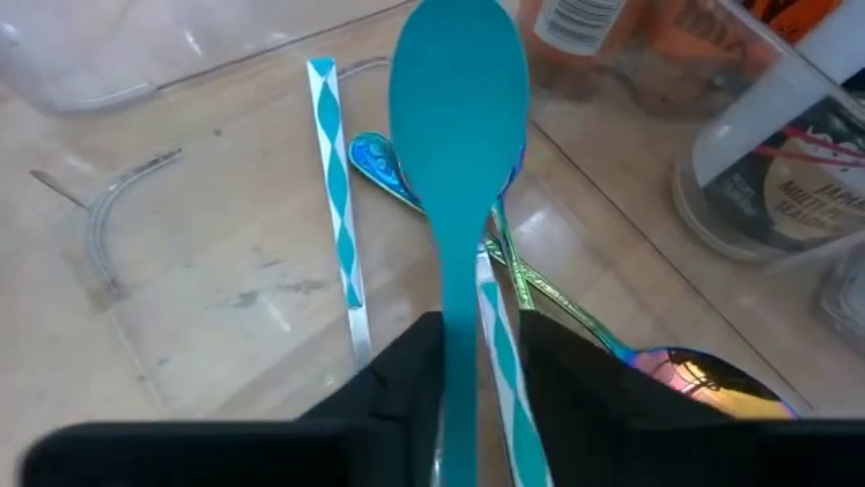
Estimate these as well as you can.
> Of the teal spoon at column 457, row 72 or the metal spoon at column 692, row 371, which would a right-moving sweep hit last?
the metal spoon
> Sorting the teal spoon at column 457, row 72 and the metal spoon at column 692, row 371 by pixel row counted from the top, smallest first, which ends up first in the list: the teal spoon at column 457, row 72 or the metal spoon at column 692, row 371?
the teal spoon
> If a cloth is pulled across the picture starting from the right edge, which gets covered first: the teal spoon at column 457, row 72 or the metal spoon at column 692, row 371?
the metal spoon
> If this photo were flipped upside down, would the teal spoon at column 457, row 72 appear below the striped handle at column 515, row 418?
yes
